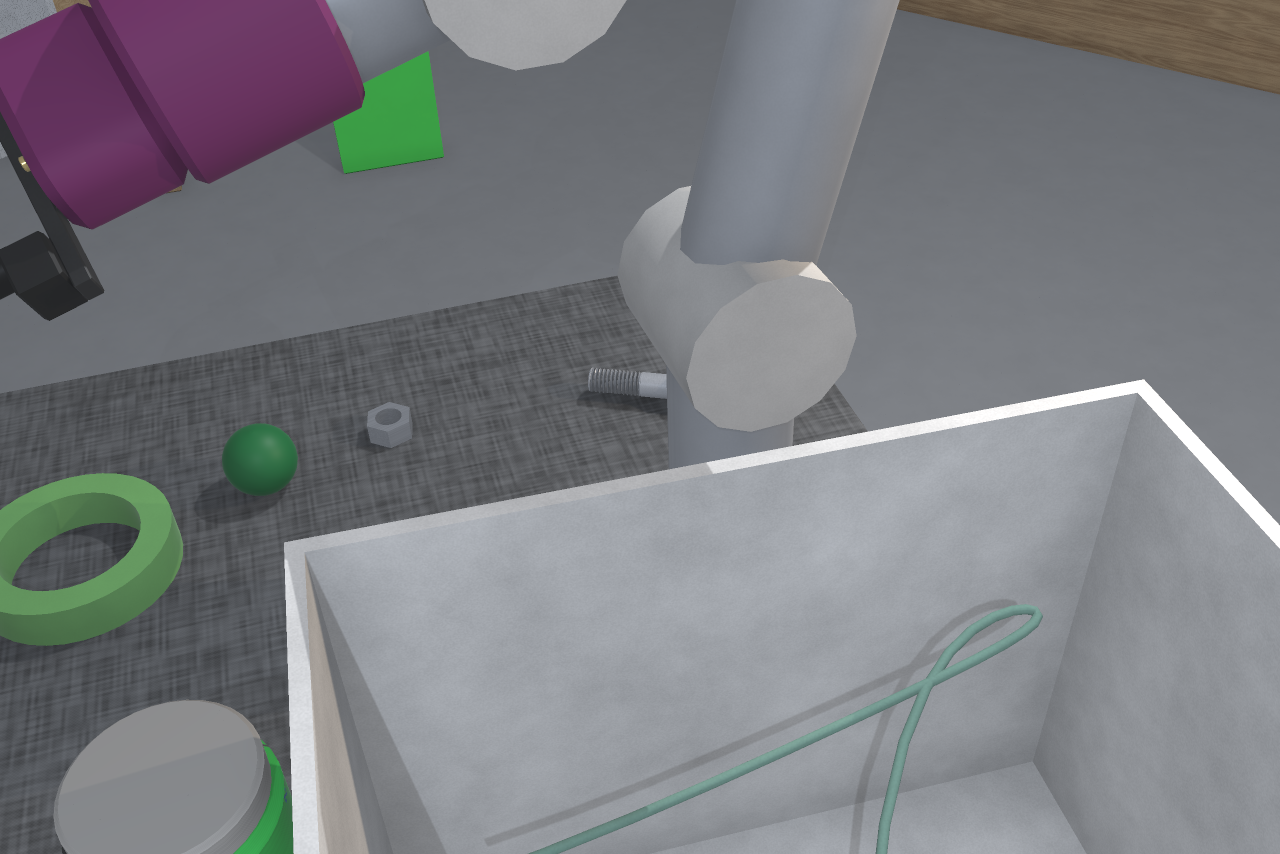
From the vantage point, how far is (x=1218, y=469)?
15.79 inches

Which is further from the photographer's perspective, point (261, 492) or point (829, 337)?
point (261, 492)

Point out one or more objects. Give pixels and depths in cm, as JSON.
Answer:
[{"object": "ball", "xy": [259, 459], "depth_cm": 70.7}]

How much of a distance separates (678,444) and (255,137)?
0.242 metres

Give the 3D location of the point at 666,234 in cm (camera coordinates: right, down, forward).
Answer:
(1.1, -8.2, 52.5)

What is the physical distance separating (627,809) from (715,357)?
0.192 m

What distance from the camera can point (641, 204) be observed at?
2.272m

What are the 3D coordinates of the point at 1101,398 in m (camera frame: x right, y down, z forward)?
(0.161, -0.010, 0.431)

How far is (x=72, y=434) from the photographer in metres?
0.785

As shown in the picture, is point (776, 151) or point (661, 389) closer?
point (776, 151)

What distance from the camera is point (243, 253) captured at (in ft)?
7.175

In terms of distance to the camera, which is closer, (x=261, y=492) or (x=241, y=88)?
(x=241, y=88)

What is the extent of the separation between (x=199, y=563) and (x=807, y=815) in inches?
14.35

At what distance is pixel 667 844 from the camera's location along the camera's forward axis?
541 mm

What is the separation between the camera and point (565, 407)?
79.0 centimetres

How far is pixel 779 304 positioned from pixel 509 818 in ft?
0.768

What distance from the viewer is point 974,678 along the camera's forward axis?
518 millimetres

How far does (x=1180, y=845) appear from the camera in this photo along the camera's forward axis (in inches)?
18.05
